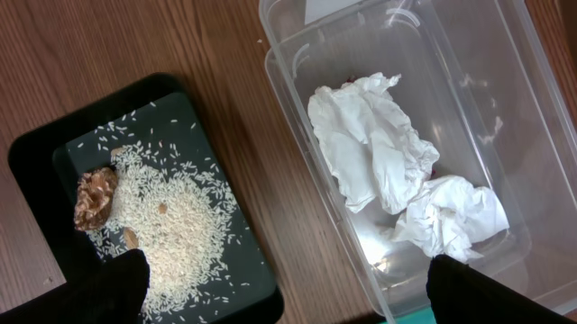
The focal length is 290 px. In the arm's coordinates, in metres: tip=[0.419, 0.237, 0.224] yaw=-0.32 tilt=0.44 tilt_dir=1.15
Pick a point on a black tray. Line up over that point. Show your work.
Black tray: at (49, 162)
Going straight down, the gripper lands at: (279, 189)
Gap right in the image ≈ -0.248 m
Gap up in the image ≈ 0.027 m
Image right, in the arm's axes = (cos(yaw), sin(yaw)) = (cos(-0.32), sin(-0.32)) = (0.949, -0.315)
Image up, in the arm's axes = (-sin(yaw), cos(yaw)) = (0.315, 0.949)
Move = gap right · image right + gap up · image up = -0.248 · (0.949, -0.315) + 0.027 · (0.315, 0.949) = (-0.227, 0.104) m
Goal = tip + move = (0.419, 0.237) + (-0.227, 0.104) = (0.192, 0.341) m
Length of the move = √((-0.227)² + 0.104²) = 0.250 m
Lined up to begin with (within 0.02 m)? 0.250 ≥ 0.02, so no
